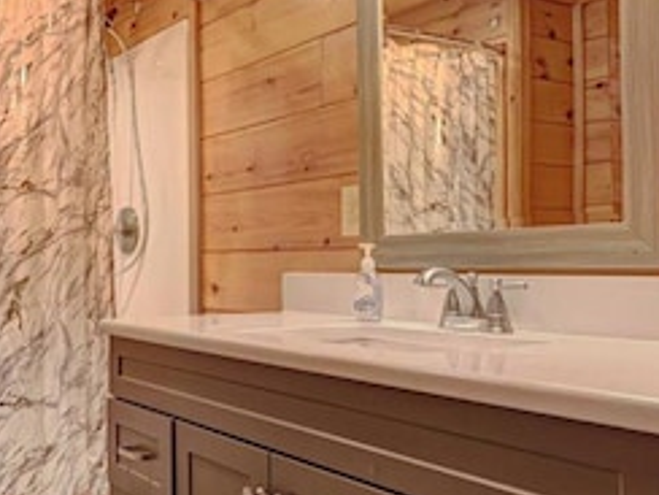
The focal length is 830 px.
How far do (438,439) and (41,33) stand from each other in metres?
1.79

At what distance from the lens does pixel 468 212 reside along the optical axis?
174 centimetres

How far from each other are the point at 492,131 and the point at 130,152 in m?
1.49

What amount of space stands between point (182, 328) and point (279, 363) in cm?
38

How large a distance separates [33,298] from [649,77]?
1621 millimetres

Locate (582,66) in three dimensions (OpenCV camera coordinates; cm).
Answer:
(41, -31, 154)

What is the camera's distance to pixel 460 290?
5.41 ft

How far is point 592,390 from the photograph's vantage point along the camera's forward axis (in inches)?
35.2

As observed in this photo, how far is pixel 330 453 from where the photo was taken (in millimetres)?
1222

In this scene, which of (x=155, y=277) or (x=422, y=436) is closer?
(x=422, y=436)

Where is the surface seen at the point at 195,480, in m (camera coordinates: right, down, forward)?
(-0.25, 0.43, 1.52)

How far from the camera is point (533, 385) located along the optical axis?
935mm

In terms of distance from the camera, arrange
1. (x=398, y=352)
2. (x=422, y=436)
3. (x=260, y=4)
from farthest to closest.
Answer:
(x=260, y=4)
(x=398, y=352)
(x=422, y=436)

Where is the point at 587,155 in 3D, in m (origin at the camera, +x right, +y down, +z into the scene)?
(0.42, -0.16, 1.53)

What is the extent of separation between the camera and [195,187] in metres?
2.58

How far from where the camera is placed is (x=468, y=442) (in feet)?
3.39

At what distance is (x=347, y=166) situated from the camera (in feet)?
6.68

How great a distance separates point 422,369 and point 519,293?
596 mm

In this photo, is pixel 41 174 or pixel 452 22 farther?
pixel 41 174

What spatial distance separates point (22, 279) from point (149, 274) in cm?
60

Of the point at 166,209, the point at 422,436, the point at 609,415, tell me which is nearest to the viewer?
the point at 609,415

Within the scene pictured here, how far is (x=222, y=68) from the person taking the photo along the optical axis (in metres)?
2.48
